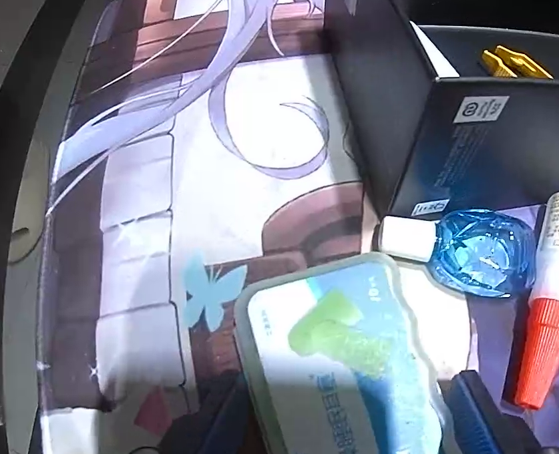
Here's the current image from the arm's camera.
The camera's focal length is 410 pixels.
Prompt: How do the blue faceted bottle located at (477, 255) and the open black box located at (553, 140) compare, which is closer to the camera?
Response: open black box

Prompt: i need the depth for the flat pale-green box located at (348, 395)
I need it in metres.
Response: 0.104

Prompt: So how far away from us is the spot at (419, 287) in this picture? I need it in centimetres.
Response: 13.5

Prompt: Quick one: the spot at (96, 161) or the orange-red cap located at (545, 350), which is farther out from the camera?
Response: spot at (96, 161)

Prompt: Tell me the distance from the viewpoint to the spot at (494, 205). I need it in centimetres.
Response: 13.9

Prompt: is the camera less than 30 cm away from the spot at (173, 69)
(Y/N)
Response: Y

